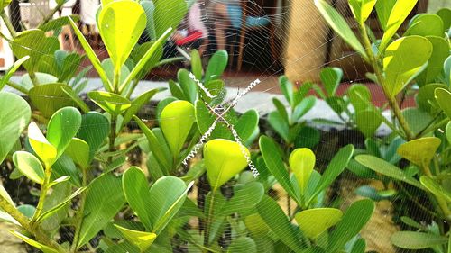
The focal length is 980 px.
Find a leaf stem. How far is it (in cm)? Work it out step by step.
Position in the image: (382, 85)
Endpoints: (360, 24), (409, 140)
Size in the image = √((409 - 360)² + (140 - 24)²) = 126 px
Real size ≈ 14.8 cm
Depth = focal length × real size / size in the image = 980 × 14.8 / 126 = 115.1 cm
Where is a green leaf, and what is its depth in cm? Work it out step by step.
Position in the image: (100, 205)
Endpoints: (78, 247), (115, 176)
Size in the image = √((115 - 78)² + (247 - 176)²) = 80 px
Real size ≈ 8.7 cm
Depth = focal length × real size / size in the image = 980 × 8.7 / 80 = 106.6 cm
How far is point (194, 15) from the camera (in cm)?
116.5
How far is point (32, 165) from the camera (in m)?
0.951
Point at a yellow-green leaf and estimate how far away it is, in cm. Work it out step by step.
Position in the image: (177, 123)
Endpoints: (172, 155), (180, 101)
Size in the image = √((180 - 172)² + (155 - 101)²) = 55 px
Real size ≈ 6.0 cm
Depth = focal length × real size / size in the image = 980 × 6.0 / 55 = 106.9 cm
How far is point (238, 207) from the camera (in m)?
1.099
